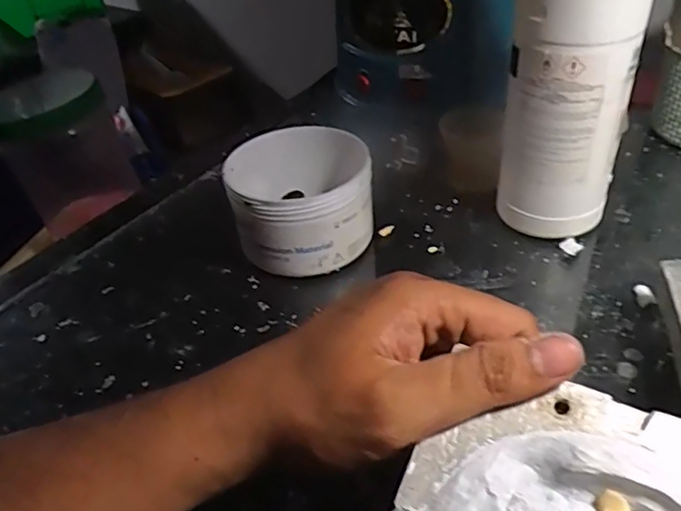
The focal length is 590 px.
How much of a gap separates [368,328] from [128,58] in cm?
73.5

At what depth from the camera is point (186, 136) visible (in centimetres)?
81.6

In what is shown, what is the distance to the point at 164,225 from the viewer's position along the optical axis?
43.2 cm

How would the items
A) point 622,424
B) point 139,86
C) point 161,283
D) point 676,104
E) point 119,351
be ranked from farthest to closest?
1. point 139,86
2. point 676,104
3. point 161,283
4. point 119,351
5. point 622,424

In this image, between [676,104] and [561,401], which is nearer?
[561,401]

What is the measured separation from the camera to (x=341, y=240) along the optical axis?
0.361 metres

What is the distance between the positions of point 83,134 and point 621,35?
403 millimetres

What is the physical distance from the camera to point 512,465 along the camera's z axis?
19.4 cm

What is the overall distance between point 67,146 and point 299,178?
0.706 ft

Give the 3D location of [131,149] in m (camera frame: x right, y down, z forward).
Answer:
(-0.271, -0.137, 0.763)

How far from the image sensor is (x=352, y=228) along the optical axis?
36.4cm

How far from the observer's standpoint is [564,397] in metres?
0.202

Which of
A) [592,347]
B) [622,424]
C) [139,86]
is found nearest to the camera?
[622,424]

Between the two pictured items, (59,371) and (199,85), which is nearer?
(59,371)

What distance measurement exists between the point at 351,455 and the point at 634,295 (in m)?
0.219

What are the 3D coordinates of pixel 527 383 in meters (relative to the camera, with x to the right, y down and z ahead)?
(0.062, 0.042, 0.195)

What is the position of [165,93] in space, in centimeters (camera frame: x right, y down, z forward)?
(-24.1, -22.2, 80.9)

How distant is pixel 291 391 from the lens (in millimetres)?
209

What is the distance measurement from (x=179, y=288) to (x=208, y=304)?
2.9cm

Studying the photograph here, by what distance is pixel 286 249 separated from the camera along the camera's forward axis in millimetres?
356

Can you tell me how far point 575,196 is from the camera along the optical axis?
358mm

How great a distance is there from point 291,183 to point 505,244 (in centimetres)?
14.9

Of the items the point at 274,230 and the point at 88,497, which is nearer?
the point at 88,497
